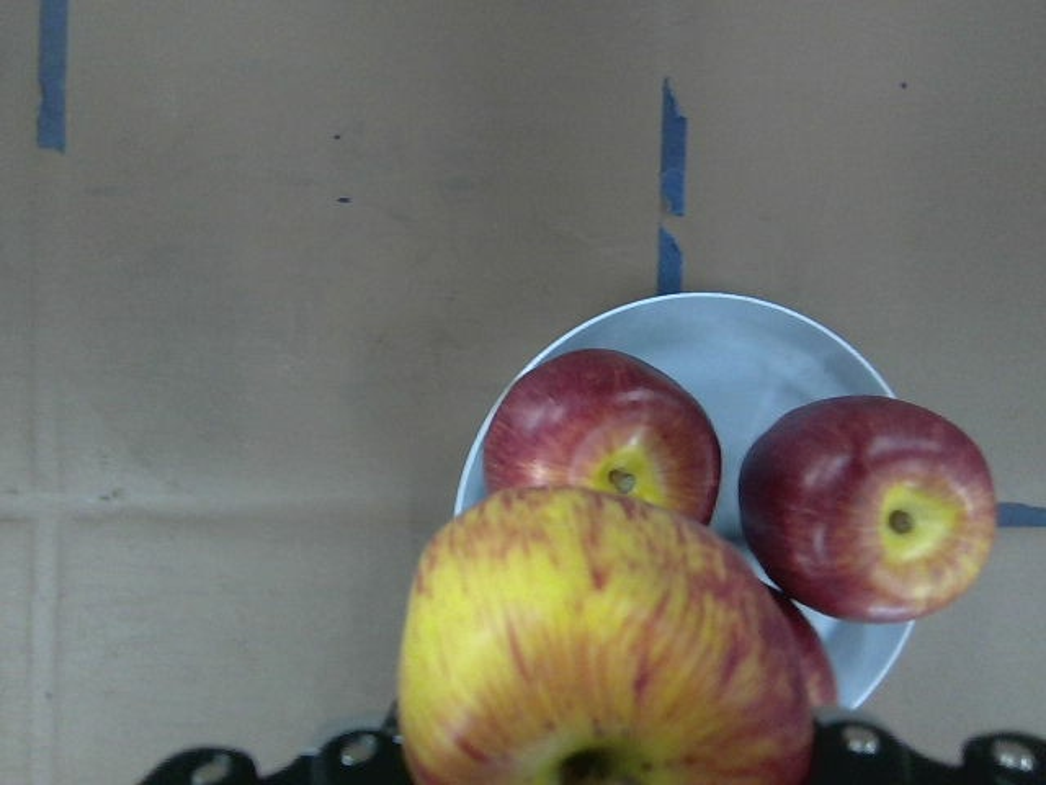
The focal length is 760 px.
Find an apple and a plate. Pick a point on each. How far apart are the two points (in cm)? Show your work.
Apple: at (867, 494), depth ≈ 23.8 cm
Plate: at (754, 358), depth ≈ 30.2 cm
Difference across the image ≈ 4.8 cm
Depth difference = 30.2 - 23.8 = 6.4 cm
Distance = sqrt(difference across the image^2 + depth difference^2) = sqrt(4.8^2 + 6.4^2) = 8.0 cm
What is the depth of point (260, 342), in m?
0.294
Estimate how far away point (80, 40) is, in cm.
28.4
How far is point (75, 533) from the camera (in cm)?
29.2
